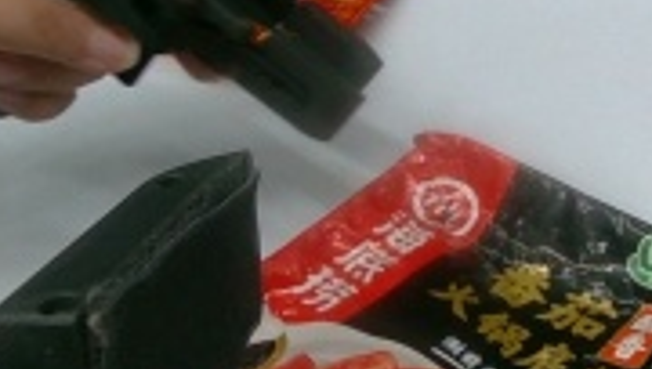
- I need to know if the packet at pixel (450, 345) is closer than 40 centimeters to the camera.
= Yep
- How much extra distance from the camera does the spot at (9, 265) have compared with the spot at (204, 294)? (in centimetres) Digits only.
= 27.1
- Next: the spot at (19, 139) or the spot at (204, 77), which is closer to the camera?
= spot at (204, 77)
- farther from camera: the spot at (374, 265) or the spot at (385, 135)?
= spot at (385, 135)
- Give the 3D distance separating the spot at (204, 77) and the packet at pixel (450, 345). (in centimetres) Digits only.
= 13.0
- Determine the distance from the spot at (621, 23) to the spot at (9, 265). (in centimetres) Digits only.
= 34.4
